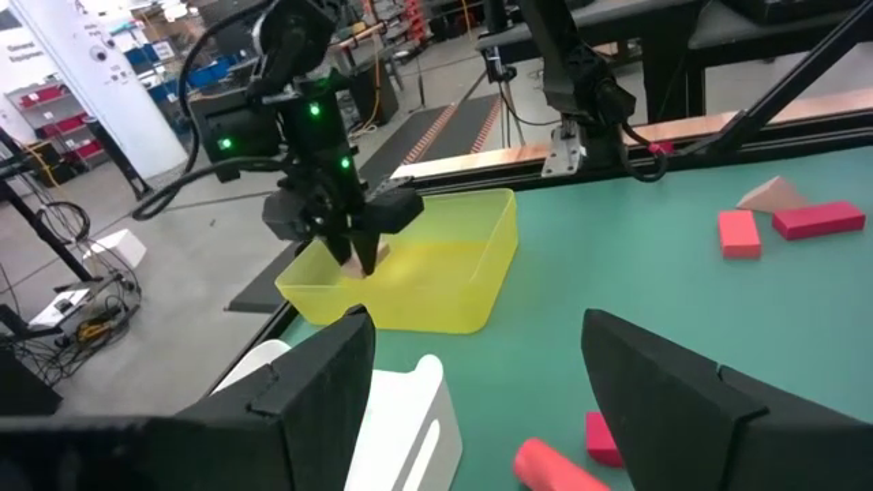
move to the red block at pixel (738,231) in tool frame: 28.1 centimeters to the right, then 7.4 centimeters down, then 31.3 centimeters forward.
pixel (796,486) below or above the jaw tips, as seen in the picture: Below.
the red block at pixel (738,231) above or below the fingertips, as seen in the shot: Above.
